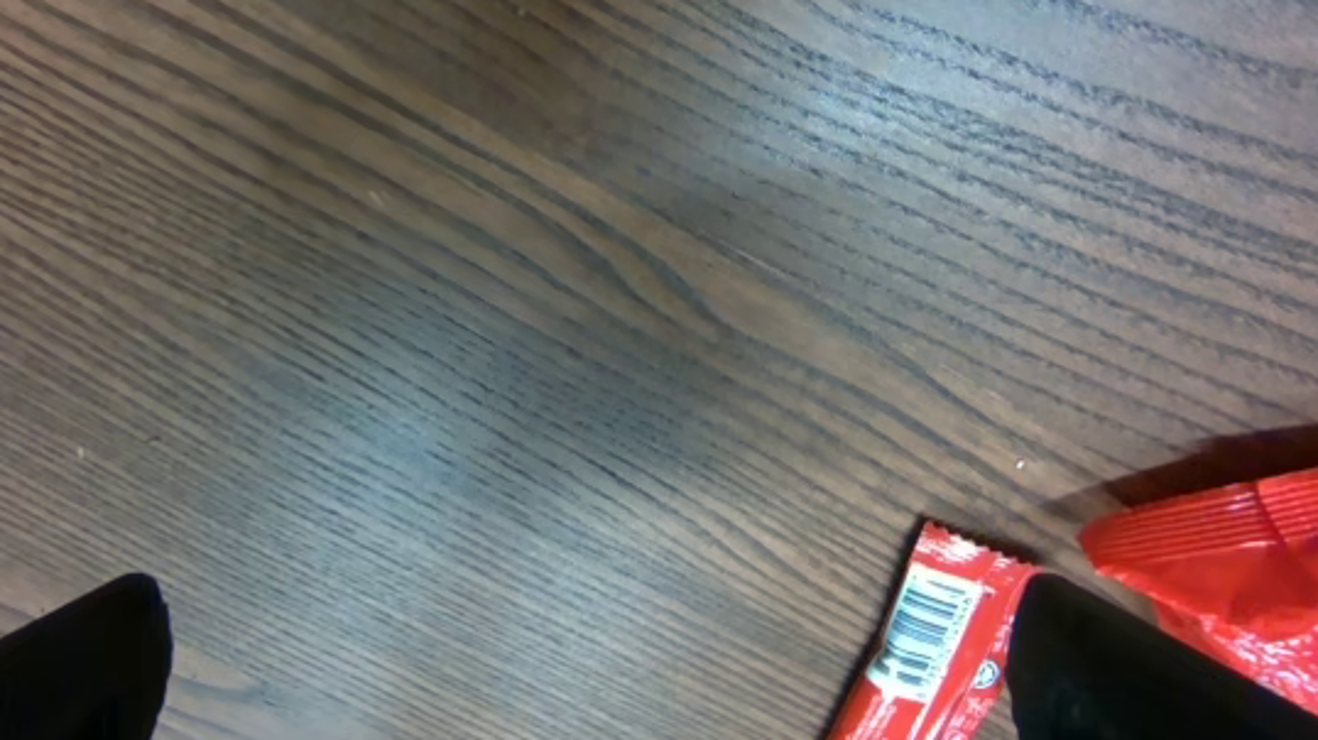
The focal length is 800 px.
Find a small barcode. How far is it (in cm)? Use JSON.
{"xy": [941, 596], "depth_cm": 18.5}
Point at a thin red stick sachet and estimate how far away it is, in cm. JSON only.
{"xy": [929, 687], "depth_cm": 19.1}
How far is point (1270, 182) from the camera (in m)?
0.15
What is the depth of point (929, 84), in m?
0.15
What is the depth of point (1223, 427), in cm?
16.6
